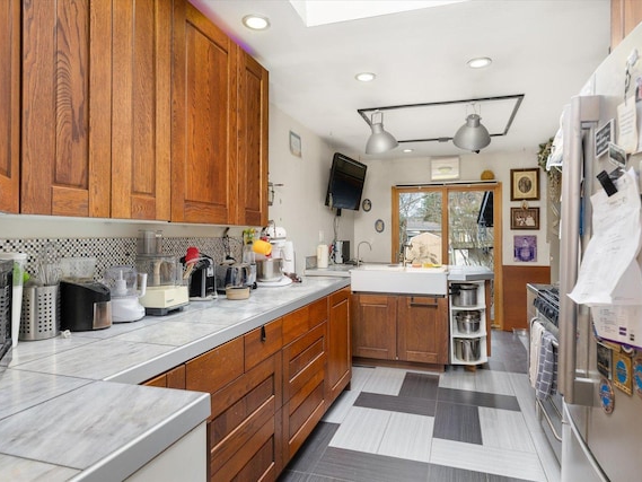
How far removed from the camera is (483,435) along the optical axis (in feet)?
7.93

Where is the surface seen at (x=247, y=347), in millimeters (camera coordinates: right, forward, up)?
(-294, 1576, -426)

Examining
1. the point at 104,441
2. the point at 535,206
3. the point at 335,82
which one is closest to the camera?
the point at 104,441

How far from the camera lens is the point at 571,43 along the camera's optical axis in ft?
7.19

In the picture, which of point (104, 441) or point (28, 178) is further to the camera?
point (28, 178)

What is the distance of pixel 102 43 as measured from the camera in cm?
133

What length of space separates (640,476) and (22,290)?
5.70 feet

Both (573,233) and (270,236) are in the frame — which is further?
(270,236)

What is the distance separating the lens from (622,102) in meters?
0.99

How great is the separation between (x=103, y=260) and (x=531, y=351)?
2232 millimetres

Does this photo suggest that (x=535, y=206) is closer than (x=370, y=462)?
No

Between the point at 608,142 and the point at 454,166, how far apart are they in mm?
4431

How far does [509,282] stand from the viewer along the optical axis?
201 inches

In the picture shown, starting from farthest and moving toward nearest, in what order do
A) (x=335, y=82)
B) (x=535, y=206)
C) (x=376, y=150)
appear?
(x=535, y=206), (x=376, y=150), (x=335, y=82)

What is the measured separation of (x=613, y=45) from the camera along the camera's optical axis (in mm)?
1486

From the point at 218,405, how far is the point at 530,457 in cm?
183

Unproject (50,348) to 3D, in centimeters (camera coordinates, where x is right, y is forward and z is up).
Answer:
(-82, 120, -33)

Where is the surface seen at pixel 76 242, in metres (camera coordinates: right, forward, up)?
(-1.00, 1.62, 0.00)

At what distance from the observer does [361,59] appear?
7.97 feet

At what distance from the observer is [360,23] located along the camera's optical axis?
201 centimetres

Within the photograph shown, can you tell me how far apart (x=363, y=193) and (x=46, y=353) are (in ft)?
16.1

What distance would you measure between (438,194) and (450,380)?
2870 millimetres

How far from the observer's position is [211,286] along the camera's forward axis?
2.12 m
